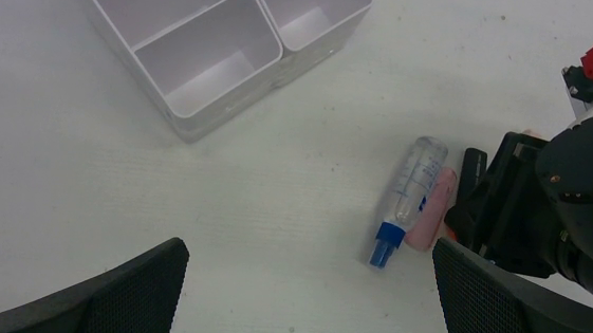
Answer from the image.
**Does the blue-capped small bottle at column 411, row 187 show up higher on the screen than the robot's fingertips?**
Yes.

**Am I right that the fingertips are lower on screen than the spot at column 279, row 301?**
No.

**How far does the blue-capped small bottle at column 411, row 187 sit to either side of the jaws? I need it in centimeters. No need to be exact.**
8 cm right.

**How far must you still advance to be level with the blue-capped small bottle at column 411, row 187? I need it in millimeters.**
About 167 mm, forward only.

